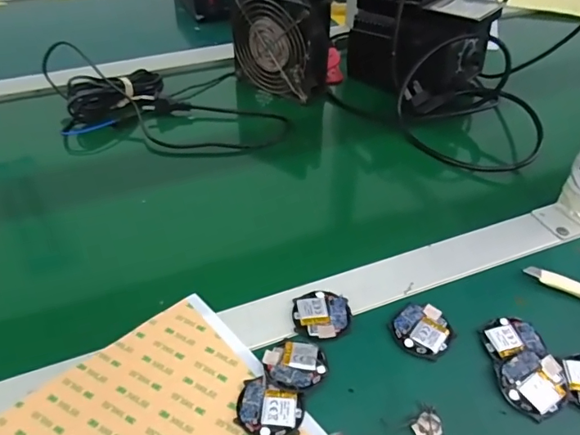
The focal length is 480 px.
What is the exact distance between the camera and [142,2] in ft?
2.991

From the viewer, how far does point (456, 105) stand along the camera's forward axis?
1.916 ft

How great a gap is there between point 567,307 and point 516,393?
9.9 centimetres

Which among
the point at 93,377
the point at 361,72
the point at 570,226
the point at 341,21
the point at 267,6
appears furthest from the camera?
the point at 341,21

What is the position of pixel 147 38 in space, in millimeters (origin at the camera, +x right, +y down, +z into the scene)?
(-275, -345, 936)

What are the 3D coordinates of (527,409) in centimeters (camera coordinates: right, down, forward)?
(15.6, 12.6, 31.7)

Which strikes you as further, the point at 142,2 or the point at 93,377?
the point at 142,2

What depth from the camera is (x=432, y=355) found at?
0.345 metres

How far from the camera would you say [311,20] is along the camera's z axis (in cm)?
54.8

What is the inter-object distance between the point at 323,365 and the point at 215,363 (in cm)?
7.6

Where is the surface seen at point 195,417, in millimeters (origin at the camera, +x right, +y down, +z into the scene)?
(-61, 130, 311)

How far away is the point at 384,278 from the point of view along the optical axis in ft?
1.319

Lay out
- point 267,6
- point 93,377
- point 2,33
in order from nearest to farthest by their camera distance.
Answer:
point 93,377 < point 267,6 < point 2,33

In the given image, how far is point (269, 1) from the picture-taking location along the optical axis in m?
0.559

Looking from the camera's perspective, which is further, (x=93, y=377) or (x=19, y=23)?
(x=19, y=23)

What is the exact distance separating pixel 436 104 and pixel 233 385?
0.409 meters

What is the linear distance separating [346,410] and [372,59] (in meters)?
0.463

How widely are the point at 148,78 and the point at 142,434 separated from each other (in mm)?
451

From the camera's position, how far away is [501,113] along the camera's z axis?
67.3cm

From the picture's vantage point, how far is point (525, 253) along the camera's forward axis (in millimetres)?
427

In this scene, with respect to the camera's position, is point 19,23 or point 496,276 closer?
point 496,276

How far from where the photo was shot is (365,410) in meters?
0.316

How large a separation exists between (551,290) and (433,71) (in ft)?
1.002
